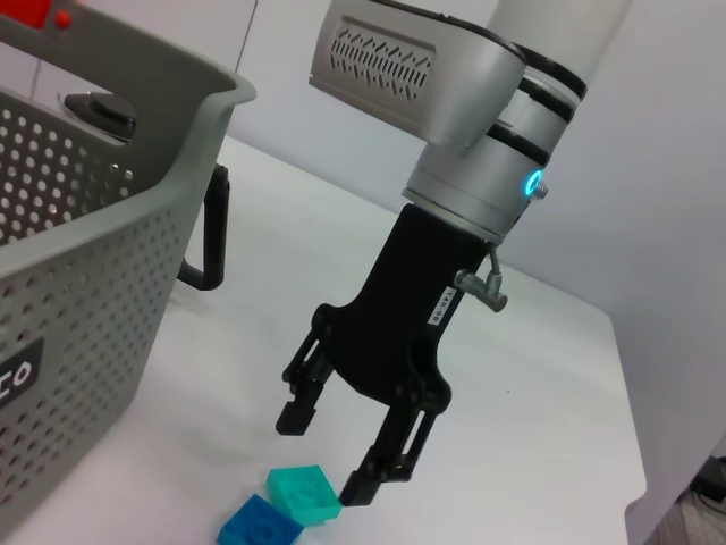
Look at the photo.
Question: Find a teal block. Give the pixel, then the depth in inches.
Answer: (x=304, y=495), 15 inches

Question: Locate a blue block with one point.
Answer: (x=262, y=526)

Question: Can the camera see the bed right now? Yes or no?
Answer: no

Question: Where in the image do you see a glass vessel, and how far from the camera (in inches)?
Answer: There isn't a glass vessel in this view.

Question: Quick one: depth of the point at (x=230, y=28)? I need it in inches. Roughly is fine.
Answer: 36 inches

